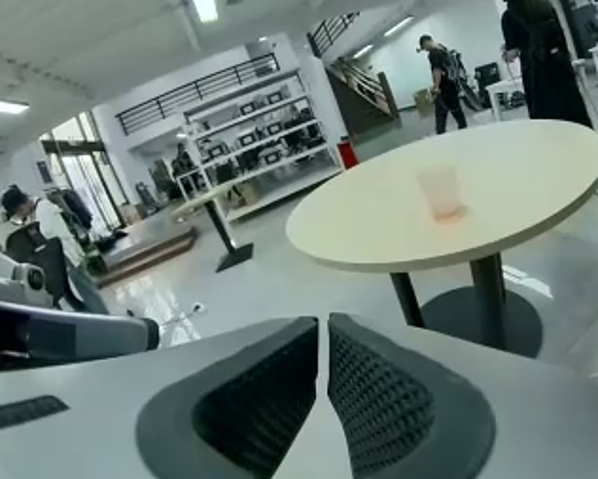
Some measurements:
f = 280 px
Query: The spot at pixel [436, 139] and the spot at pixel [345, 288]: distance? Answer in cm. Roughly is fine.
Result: 114 cm
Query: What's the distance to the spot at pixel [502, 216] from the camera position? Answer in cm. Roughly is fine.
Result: 46 cm
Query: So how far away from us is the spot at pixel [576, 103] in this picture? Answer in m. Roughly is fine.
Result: 1.33 m
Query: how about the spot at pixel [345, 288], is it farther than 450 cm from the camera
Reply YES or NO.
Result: NO
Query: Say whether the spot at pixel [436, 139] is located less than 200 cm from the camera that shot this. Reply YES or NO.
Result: YES
